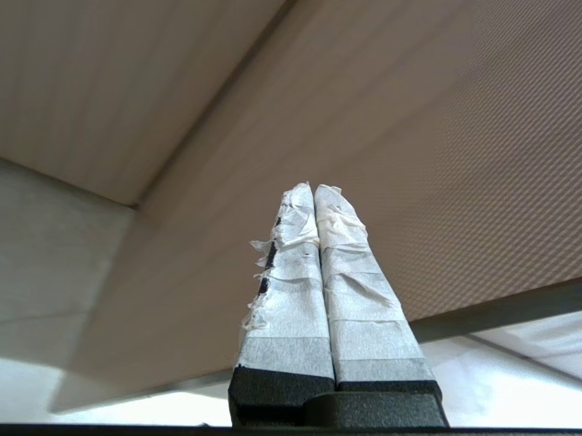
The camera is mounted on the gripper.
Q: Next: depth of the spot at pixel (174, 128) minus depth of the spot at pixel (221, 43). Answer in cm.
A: My estimate is 13.2 cm.
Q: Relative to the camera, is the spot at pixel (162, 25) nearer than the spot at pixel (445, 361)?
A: yes
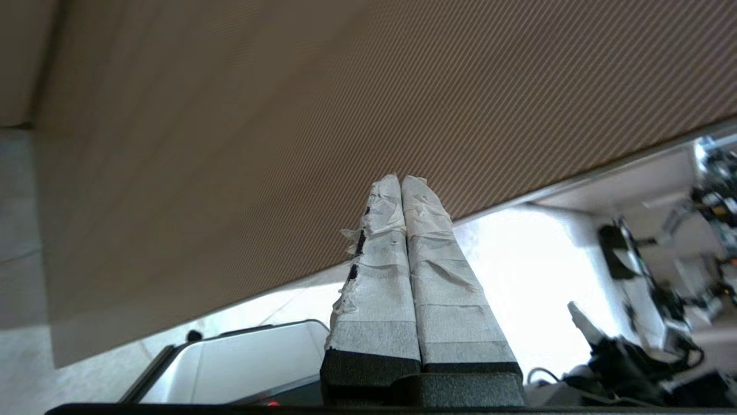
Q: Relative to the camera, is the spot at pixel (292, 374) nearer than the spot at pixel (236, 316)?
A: yes
